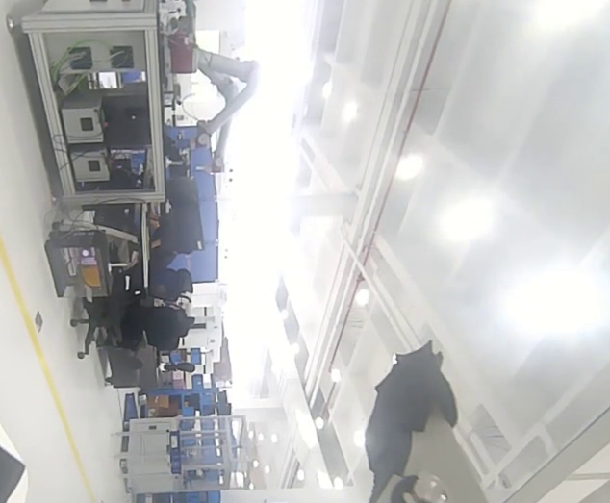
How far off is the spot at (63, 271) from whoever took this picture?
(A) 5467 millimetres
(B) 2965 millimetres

(B)

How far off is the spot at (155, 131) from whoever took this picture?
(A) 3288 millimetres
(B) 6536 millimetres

(A)

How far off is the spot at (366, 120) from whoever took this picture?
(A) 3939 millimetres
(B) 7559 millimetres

(B)

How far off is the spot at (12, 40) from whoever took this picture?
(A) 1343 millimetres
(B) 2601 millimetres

(B)

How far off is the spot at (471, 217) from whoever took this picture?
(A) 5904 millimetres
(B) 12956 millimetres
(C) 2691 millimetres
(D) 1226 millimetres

(A)

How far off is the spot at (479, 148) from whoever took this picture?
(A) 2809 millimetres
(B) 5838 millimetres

(B)

